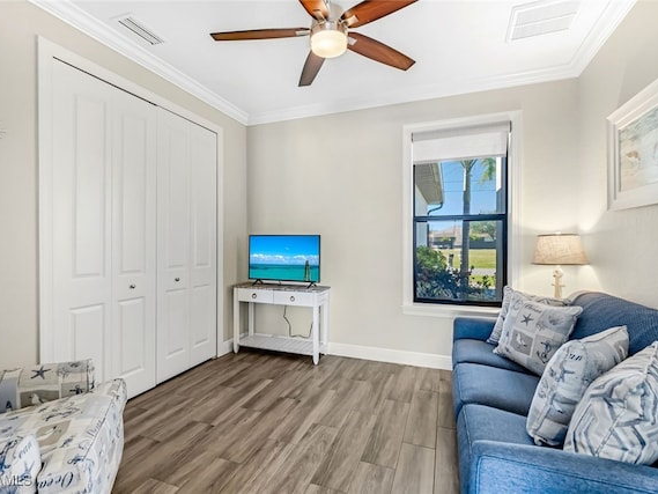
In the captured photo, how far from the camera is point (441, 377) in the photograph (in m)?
2.98

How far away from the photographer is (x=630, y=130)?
198 cm

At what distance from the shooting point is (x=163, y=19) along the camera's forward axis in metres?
2.18

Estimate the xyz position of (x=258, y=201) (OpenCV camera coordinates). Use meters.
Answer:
(-0.86, -0.55, 3.92)

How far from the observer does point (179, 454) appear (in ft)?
6.06

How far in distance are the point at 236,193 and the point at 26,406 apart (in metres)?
2.67

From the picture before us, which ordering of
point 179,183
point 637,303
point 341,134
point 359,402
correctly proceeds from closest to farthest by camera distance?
point 637,303 < point 359,402 < point 179,183 < point 341,134

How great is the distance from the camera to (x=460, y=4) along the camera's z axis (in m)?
2.08

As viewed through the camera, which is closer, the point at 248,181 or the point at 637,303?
the point at 637,303

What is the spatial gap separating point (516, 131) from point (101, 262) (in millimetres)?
3597

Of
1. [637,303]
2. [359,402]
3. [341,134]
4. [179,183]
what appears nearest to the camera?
[637,303]

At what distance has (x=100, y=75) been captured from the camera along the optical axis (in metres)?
2.27

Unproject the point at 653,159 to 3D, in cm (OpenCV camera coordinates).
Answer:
(172, -47, 176)

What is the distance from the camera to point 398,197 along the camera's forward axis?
3.32m

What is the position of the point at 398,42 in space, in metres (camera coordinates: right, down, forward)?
(0.52, -1.55, 2.46)

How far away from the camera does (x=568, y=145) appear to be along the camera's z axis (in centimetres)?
284

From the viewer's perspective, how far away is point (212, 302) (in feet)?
11.2

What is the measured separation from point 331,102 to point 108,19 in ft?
6.67

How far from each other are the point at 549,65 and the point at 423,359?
285 centimetres

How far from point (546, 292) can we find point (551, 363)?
1.84 metres

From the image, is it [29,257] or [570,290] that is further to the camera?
[570,290]

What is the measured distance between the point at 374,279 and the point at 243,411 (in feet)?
5.77

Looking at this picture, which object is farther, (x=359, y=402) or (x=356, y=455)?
(x=359, y=402)
